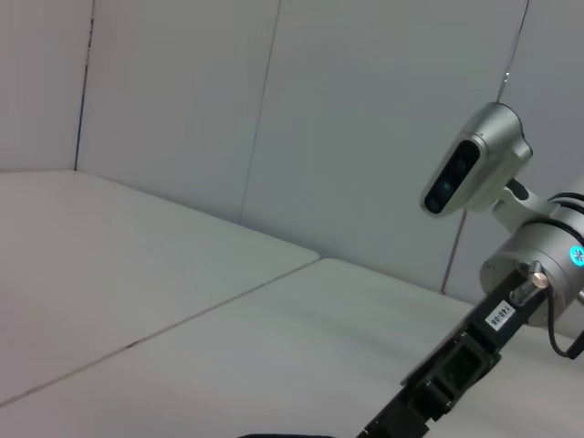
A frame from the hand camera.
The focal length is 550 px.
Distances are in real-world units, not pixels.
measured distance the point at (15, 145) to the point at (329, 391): 81.3 cm.
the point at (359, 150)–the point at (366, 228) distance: 13.4 cm.
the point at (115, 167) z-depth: 114.0 cm.
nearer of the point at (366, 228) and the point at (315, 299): The point at (315, 299).
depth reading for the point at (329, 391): 52.3 cm.
